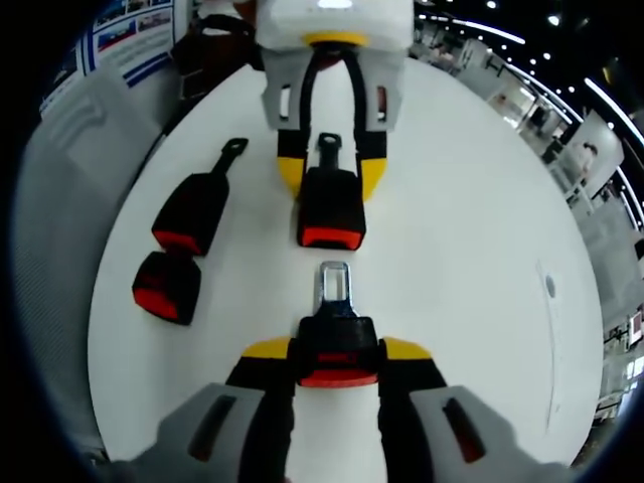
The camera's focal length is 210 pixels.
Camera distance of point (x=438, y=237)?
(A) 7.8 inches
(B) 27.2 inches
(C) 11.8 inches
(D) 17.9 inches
A
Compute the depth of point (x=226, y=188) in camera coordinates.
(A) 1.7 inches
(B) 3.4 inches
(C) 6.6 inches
C
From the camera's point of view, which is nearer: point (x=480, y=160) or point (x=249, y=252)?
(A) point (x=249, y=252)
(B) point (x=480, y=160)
A
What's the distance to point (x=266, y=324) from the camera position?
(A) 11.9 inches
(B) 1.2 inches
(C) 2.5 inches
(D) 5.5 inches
D
